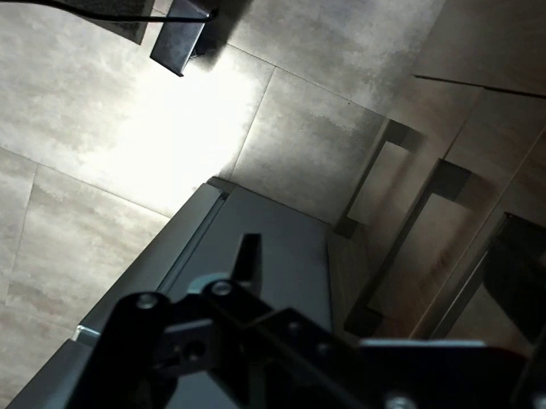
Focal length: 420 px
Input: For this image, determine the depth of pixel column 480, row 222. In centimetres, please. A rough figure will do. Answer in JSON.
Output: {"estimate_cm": 35}
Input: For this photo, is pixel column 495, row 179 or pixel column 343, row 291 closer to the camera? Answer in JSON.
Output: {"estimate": "pixel column 495, row 179"}
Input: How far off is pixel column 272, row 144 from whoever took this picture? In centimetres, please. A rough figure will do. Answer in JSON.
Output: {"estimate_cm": 101}
